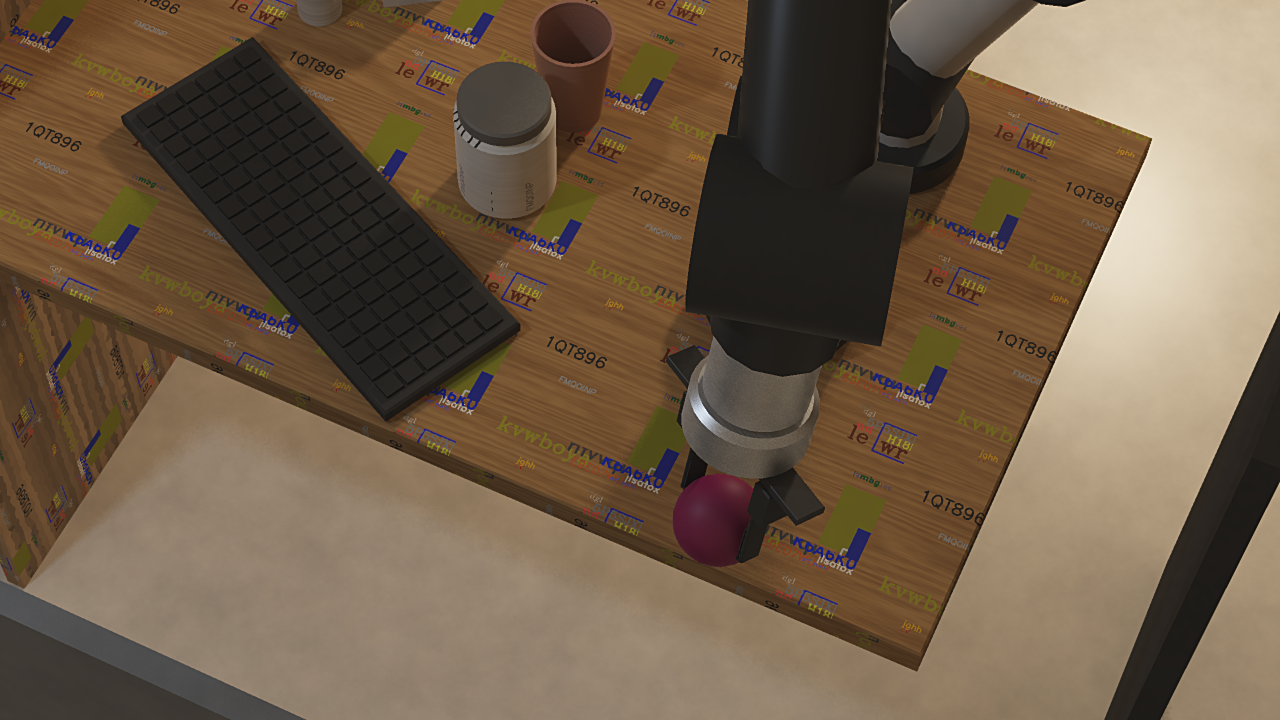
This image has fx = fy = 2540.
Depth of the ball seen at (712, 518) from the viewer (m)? 1.52 m
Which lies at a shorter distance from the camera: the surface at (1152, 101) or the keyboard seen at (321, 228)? the keyboard seen at (321, 228)
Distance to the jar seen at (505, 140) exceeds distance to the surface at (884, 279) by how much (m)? 0.64 m
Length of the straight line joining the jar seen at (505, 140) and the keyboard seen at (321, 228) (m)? 0.17 m
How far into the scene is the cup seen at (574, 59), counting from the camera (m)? 2.07 m
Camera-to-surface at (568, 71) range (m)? 1.99 m
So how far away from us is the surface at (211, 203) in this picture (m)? 2.01 m
